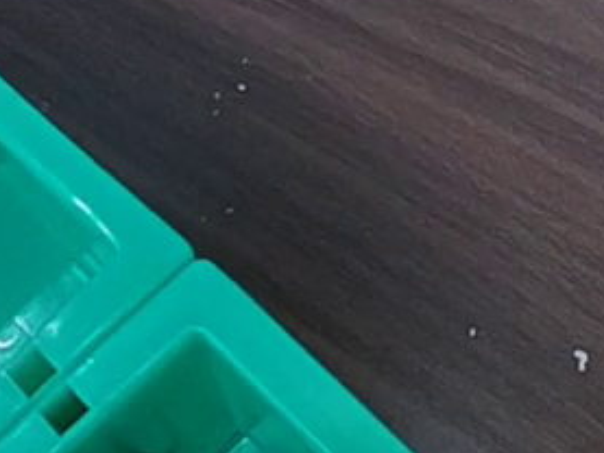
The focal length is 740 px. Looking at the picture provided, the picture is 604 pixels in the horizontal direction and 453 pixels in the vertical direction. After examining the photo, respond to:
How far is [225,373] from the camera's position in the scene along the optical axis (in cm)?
12.3

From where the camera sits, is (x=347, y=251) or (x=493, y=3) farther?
(x=493, y=3)

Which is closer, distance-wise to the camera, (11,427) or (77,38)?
(11,427)

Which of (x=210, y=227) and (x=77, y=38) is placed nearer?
(x=210, y=227)

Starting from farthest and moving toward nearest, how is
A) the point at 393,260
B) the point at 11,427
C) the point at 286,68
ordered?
the point at 286,68 → the point at 393,260 → the point at 11,427

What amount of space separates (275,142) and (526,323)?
0.308ft

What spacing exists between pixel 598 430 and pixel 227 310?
4.77 inches

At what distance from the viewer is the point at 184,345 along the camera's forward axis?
0.118 meters

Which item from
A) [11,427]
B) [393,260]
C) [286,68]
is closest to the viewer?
[11,427]

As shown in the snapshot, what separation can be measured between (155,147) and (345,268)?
0.074 m

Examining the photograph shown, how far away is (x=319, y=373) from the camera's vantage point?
11.3 cm

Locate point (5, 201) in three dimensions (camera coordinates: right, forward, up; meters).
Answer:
(-0.093, 0.222, 0.009)

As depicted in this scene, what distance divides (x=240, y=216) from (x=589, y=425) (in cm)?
11.7

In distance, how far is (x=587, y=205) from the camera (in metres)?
0.218

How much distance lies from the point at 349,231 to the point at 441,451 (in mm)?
68

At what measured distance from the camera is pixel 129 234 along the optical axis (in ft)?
0.420

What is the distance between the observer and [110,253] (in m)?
0.128

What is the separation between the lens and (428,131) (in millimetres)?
232

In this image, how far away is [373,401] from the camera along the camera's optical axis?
192 millimetres

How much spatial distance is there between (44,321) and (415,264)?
0.118 metres

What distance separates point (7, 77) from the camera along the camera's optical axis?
0.254 meters

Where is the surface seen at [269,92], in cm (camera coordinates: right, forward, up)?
(-1.0, 24.2, 4.4)

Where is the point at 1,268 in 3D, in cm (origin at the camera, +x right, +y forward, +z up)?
(-9.1, 21.1, -1.2)
